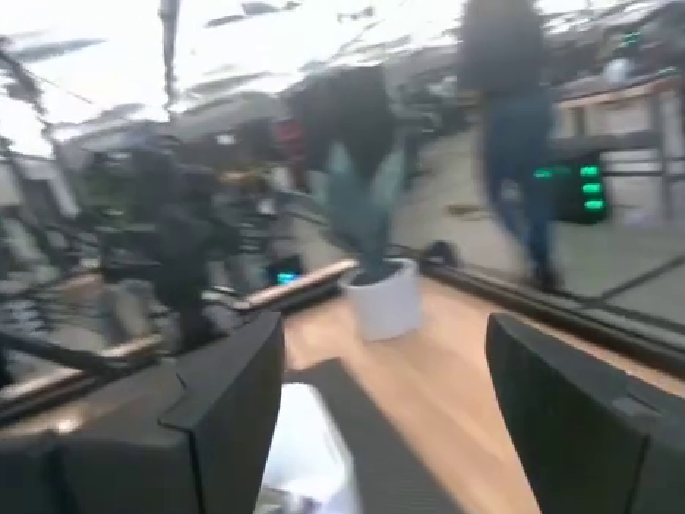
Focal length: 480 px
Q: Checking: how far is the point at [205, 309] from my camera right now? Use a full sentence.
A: In this image, the depth of the point at [205, 309] is roughly 0.75 meters.
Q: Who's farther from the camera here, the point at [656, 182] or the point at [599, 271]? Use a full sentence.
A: Checking the point at [656, 182] against the point at [599, 271], the farther from the camera turns out to be the point at [656, 182].
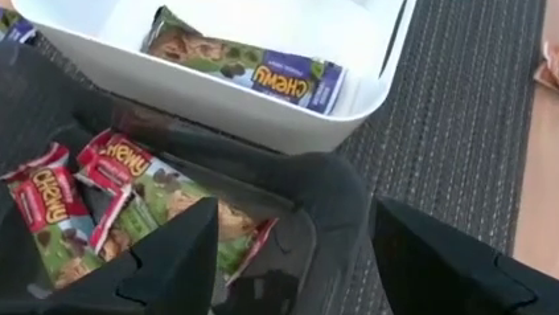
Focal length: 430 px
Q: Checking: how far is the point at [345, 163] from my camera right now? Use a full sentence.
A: In this image, the depth of the point at [345, 163] is roughly 0.18 meters.
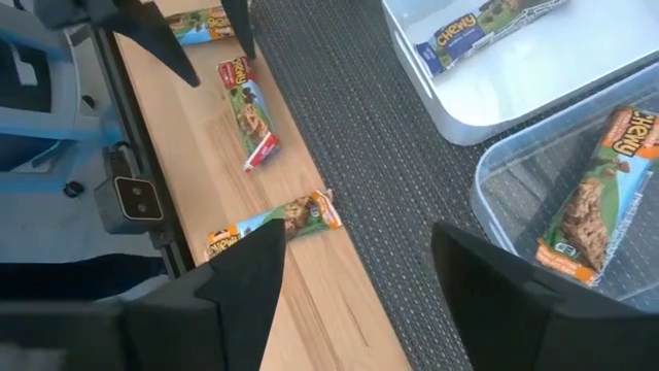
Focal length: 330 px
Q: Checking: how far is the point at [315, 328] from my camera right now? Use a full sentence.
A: In this image, the depth of the point at [315, 328] is roughly 0.29 meters.
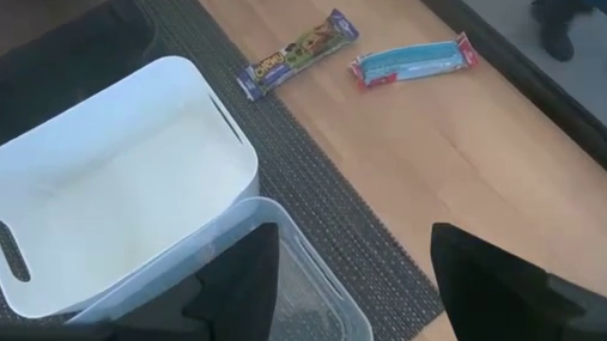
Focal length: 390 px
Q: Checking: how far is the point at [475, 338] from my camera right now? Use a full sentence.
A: In this image, the depth of the point at [475, 338] is roughly 0.08 meters.
